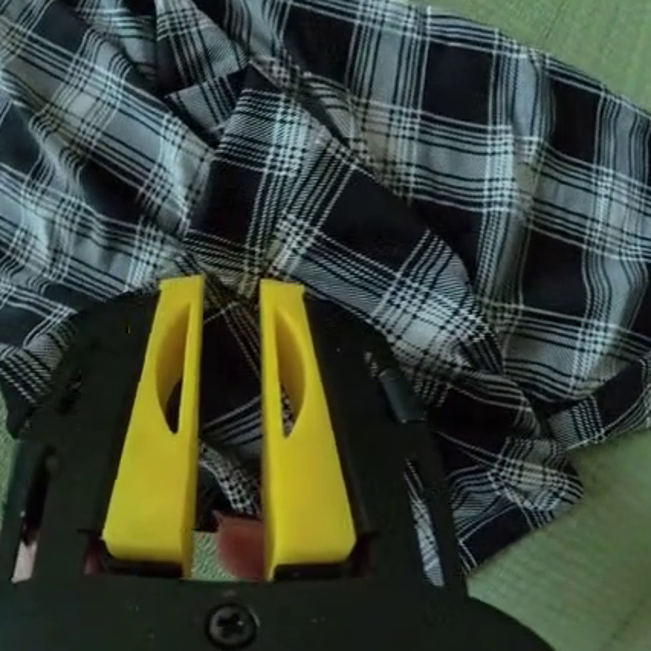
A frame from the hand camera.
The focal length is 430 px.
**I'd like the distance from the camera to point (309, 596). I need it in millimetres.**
51 mm

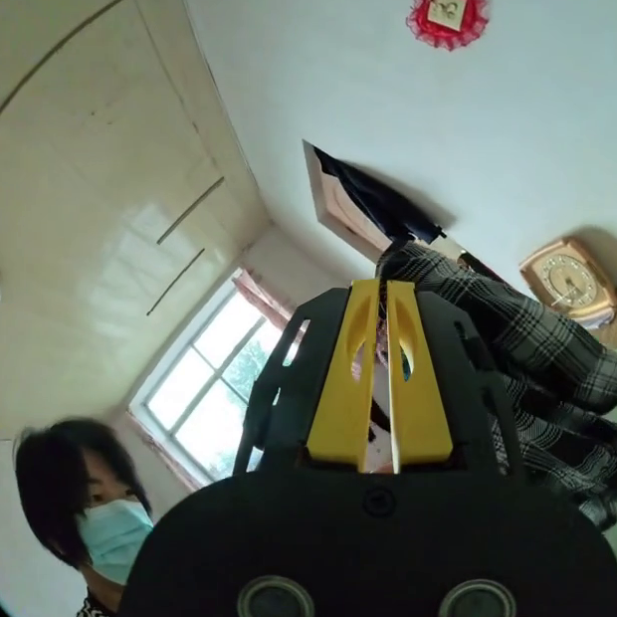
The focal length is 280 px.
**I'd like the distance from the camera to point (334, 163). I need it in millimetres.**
1566 mm

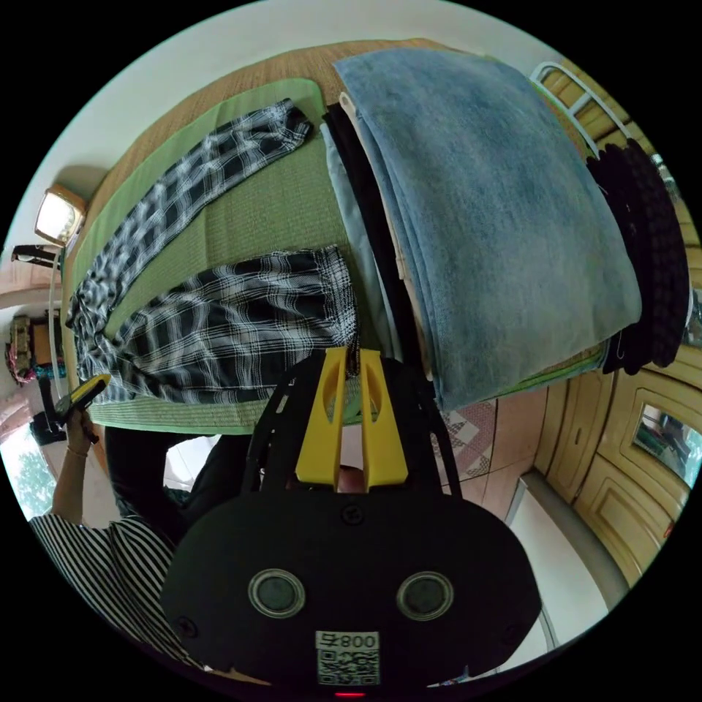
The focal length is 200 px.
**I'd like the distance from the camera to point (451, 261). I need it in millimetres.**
126 mm

